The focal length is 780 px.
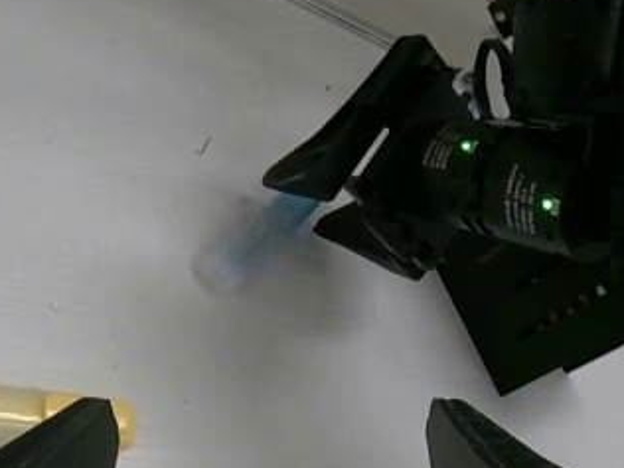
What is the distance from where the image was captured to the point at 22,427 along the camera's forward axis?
0.314 metres

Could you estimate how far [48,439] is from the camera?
4.53 inches

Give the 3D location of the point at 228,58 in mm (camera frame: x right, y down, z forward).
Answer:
(-60, -122, 563)

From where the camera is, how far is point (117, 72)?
48.4cm

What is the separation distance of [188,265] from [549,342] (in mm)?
249

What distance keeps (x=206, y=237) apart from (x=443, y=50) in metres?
0.437

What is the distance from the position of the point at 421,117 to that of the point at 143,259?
164 mm

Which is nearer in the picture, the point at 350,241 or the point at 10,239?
the point at 10,239

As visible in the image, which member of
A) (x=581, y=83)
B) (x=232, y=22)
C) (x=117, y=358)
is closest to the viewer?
(x=581, y=83)

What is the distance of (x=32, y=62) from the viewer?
44.5cm

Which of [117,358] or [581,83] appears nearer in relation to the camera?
[581,83]

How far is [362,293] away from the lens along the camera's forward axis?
0.513 meters

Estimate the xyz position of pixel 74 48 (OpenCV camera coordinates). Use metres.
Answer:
(-0.142, -0.109, 0.472)

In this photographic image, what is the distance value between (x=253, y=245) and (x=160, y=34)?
6.50 inches

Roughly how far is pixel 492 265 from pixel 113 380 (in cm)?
29.1

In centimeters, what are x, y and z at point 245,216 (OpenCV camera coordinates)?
(-4.1, -1.0, 48.3)

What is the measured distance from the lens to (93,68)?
47.4 cm

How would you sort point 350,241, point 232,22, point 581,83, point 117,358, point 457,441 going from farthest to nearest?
point 232,22, point 350,241, point 117,358, point 581,83, point 457,441

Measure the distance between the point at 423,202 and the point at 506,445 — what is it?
0.978 ft

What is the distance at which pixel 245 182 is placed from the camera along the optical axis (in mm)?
500

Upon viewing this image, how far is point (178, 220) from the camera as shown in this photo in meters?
0.447

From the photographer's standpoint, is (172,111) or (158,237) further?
(172,111)

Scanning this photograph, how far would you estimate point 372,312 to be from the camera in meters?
0.508
